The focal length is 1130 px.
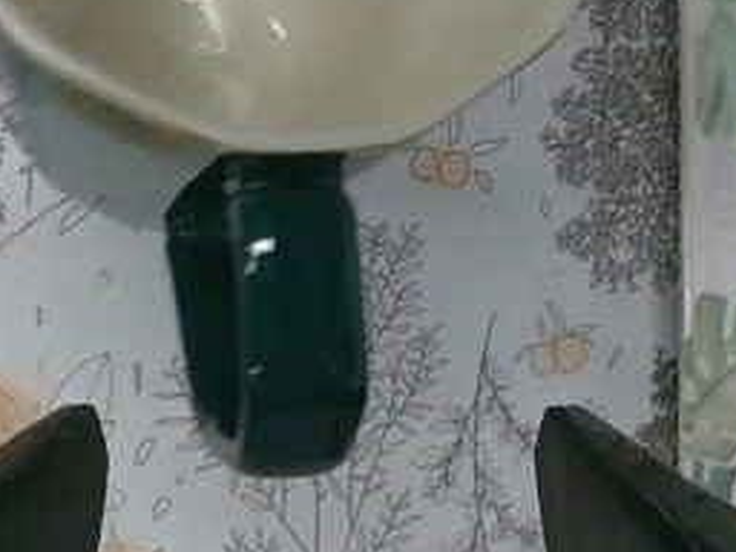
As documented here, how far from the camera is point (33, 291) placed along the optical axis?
0.896 feet

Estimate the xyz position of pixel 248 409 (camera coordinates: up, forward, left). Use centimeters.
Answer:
(-1.6, 13.1, 1.4)

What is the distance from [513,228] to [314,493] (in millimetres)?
89

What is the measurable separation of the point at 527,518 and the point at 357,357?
0.640 feet

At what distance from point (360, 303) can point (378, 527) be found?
178 mm

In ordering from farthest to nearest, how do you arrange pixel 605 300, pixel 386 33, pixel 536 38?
1. pixel 605 300
2. pixel 386 33
3. pixel 536 38

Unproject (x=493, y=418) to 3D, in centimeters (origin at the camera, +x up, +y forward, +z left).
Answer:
(-3.9, 30.9, -3.4)

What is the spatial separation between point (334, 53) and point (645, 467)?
84mm

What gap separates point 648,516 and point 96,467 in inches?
2.98

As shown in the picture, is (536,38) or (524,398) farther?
(524,398)

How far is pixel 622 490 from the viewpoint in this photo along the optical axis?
111 millimetres

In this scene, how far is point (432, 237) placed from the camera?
0.301 meters

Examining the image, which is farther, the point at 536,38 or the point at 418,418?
the point at 418,418

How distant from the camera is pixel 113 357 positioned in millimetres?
279

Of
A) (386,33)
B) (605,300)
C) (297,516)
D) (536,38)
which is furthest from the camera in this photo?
(605,300)

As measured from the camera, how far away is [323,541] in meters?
0.297

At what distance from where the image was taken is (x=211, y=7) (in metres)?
0.176

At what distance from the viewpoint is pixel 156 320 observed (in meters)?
0.282

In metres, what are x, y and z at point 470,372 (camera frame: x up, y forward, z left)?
(-0.026, 0.306, -0.027)

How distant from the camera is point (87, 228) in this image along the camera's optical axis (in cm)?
27.6

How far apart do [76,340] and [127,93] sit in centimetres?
16.9

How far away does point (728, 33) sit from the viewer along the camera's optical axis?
0.316m

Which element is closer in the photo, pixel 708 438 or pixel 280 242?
pixel 280 242
